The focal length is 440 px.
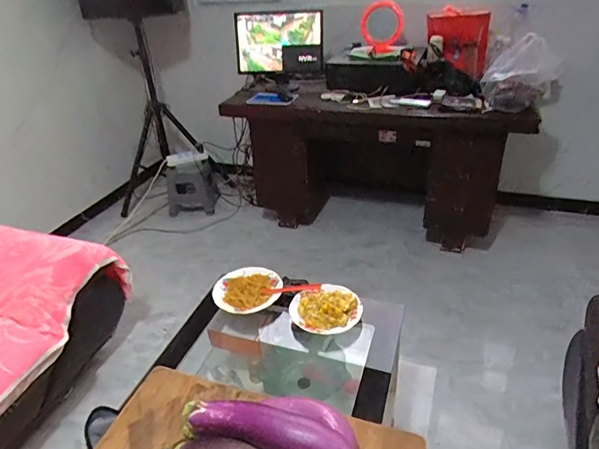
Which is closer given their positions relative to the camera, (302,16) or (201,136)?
(302,16)

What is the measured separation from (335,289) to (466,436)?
0.625 meters

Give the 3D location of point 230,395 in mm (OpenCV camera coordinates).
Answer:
(-103, 255, 652)

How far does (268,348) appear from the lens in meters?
1.293

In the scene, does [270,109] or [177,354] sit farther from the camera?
[270,109]

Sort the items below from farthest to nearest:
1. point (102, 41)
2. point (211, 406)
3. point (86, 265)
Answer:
1. point (102, 41)
2. point (86, 265)
3. point (211, 406)

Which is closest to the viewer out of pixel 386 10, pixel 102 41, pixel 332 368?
pixel 332 368

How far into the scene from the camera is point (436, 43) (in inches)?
78.03

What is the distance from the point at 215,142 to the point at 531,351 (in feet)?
6.489

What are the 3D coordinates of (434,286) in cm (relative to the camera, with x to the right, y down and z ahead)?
(57.1, 26.5, 185.7)

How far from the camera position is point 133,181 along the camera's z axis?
2576 mm

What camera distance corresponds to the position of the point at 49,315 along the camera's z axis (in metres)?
1.368

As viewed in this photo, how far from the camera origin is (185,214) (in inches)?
100.48

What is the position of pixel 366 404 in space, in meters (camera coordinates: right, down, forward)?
(0.158, 0.423, 1.028)

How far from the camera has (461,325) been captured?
5.770 ft

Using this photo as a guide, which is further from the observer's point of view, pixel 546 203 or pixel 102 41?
pixel 546 203

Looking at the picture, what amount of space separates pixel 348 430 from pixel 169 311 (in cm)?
155.2

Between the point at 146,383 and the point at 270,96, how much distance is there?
157.9 centimetres

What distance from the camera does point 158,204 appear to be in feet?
8.431

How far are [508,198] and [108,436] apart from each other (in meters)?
2.418

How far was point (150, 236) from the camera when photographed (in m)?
2.334

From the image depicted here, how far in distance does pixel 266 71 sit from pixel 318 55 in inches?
10.43

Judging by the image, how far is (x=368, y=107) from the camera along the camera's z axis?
6.117 feet
